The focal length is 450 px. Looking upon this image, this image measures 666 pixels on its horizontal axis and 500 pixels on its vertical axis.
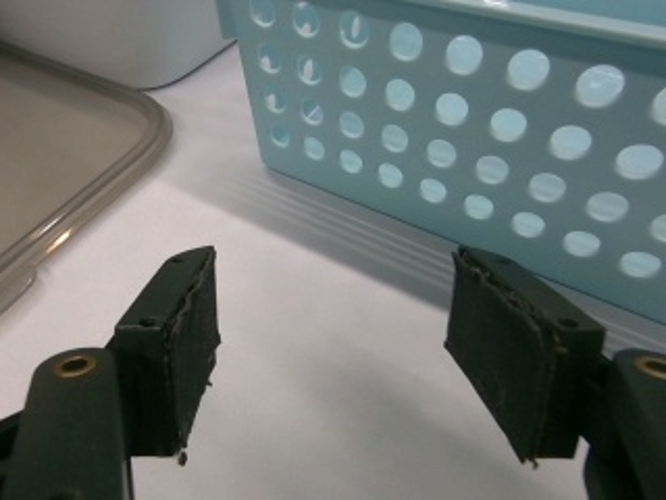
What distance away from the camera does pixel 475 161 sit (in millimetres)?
132

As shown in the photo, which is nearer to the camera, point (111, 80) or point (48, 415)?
point (48, 415)

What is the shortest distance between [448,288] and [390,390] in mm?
41

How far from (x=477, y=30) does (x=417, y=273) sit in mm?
76

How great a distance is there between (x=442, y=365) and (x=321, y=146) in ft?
0.270

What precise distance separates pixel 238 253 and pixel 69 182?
85mm

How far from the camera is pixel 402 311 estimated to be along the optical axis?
0.478ft

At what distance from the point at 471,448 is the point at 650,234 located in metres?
0.071

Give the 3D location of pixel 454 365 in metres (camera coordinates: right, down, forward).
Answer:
(0.035, 0.033, 0.134)

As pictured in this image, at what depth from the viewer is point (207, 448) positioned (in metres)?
0.117

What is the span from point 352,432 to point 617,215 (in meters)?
0.089

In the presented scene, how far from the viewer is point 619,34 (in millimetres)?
91

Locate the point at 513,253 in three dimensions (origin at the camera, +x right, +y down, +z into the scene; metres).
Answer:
(0.057, 0.001, 0.149)

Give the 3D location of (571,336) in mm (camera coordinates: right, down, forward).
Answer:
(35, 13, 70)

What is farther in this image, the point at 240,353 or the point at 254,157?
the point at 254,157

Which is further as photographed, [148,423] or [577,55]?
[577,55]

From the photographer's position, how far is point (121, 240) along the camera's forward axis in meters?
0.163

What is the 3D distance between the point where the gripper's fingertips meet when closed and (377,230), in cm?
5.9

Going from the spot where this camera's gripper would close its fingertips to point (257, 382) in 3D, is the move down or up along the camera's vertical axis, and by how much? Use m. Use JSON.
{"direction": "down", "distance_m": 0.032}

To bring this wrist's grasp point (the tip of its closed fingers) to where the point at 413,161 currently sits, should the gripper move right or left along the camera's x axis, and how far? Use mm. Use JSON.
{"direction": "right", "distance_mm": 26}

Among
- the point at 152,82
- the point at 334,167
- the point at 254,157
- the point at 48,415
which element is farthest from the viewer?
the point at 152,82

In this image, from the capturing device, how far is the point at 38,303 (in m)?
0.145

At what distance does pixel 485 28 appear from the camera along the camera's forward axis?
0.341 ft

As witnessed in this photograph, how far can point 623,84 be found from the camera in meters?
0.100

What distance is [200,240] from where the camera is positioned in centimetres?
16.4

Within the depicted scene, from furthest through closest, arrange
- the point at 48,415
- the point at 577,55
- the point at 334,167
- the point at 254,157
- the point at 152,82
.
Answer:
the point at 152,82, the point at 254,157, the point at 334,167, the point at 577,55, the point at 48,415

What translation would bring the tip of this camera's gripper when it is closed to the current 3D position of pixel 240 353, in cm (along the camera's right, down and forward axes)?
(-2.7, 2.5, 2.2)
